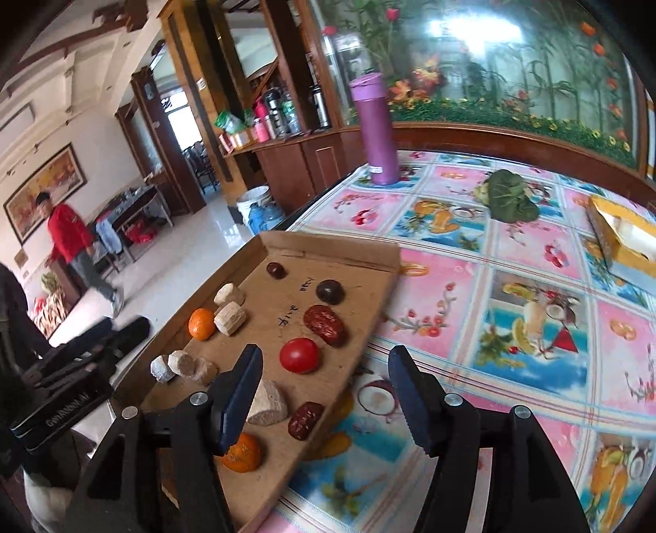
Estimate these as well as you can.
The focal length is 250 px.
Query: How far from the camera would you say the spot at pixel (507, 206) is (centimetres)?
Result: 28.5 cm
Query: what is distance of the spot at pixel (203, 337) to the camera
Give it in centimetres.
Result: 25.4 cm
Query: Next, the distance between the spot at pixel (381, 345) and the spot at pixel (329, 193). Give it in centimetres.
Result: 34.1 cm
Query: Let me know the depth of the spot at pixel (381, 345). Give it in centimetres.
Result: 21.4 cm
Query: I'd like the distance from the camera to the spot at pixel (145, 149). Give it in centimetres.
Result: 320.8 cm
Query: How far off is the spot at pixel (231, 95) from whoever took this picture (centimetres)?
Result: 158.1 cm
